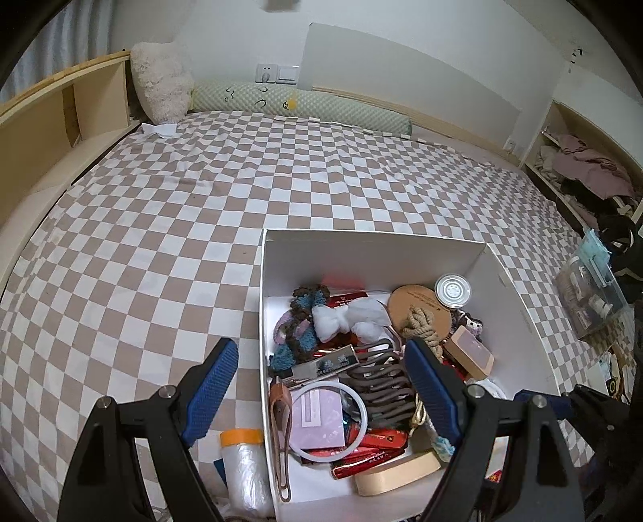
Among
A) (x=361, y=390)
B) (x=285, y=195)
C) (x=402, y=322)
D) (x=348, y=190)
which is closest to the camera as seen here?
(x=361, y=390)

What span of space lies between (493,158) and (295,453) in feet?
4.783

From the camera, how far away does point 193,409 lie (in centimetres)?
6.7

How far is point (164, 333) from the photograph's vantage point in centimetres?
25.2

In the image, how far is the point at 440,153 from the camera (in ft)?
2.655

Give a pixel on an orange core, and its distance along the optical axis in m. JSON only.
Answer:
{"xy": [243, 466], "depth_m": 0.152}

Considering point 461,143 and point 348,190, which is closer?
point 348,190

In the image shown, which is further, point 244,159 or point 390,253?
point 244,159

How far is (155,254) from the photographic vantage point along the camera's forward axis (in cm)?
31.7

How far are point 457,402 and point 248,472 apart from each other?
17.9 cm

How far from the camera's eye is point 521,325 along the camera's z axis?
0.231m

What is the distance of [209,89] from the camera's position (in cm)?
66.0

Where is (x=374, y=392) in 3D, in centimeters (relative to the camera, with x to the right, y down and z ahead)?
(5.4, 11.5, 21.8)

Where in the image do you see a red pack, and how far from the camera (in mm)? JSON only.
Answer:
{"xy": [382, 438], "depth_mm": 202}

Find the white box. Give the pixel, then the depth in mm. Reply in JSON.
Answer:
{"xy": [374, 237], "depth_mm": 263}

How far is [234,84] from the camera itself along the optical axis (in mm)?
683

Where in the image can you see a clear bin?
(591, 289)

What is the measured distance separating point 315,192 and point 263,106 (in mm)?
550

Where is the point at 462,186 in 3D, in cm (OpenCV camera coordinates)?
(46.3, -28.5, 66.3)

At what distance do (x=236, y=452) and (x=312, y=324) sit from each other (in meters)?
0.155

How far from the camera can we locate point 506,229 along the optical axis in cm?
56.5
